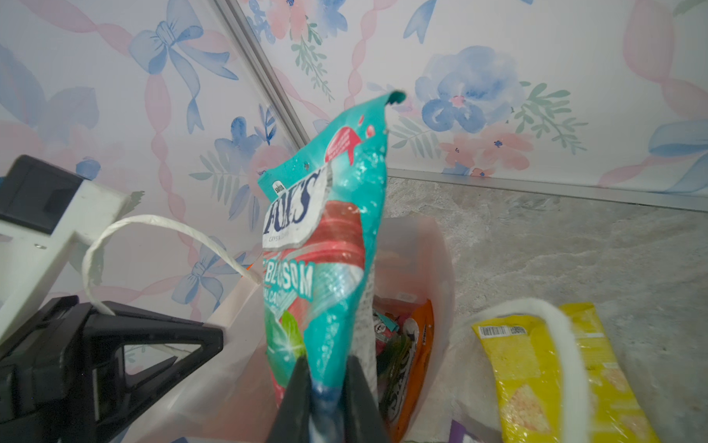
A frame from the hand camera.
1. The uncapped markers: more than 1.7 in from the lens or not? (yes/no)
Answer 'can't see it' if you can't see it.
can't see it
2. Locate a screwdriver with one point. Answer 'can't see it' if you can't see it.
can't see it
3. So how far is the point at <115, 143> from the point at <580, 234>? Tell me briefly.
About 27.9 in apart.
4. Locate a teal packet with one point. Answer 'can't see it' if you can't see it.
<326, 247>
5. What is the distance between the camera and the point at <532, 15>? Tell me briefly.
It's about 13.1 in away.
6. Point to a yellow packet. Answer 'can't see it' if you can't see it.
<550, 376>
